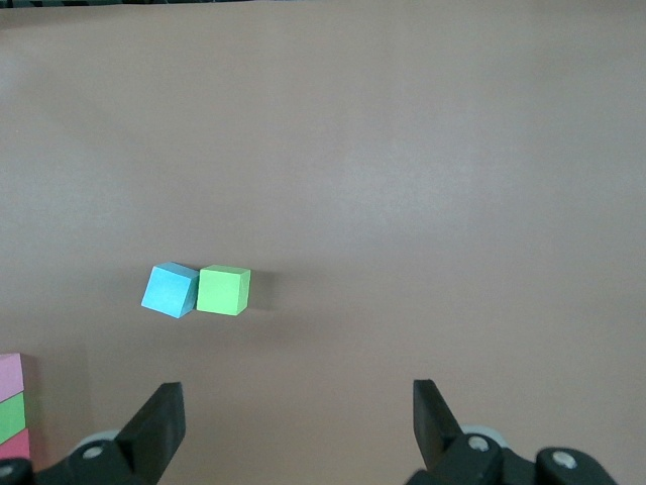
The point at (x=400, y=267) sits 24.0 inches from the camera.
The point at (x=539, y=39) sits 23.0 inches from the camera.
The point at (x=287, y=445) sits 24.7 inches from the camera.
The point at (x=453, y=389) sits 24.3 inches from the camera.
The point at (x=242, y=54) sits 23.4 inches from the camera.
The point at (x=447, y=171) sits 23.6 inches from the camera.
